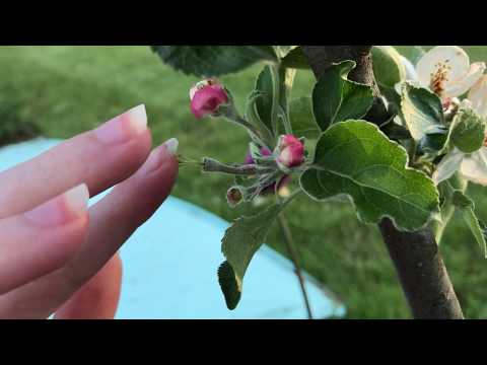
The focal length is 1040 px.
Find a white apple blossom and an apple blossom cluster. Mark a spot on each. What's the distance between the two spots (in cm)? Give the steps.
White apple blossom: pixel (445, 71), depth ≈ 38.5 cm
Apple blossom cluster: pixel (259, 151), depth ≈ 36.1 cm
Difference in the image plane ≈ 7.6 cm
Depth difference = 38.5 - 36.1 = 2.4 cm
Distance = √(difference in the image plane² + depth difference²) = √(7.6² + 2.4²) = 8.0 cm
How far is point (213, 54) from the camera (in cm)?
36.4
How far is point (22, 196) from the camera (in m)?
0.36
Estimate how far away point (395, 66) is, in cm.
38.1
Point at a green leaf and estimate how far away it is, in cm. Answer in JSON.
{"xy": [370, 176], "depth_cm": 31.6}
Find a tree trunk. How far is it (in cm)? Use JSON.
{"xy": [400, 244], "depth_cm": 36.7}
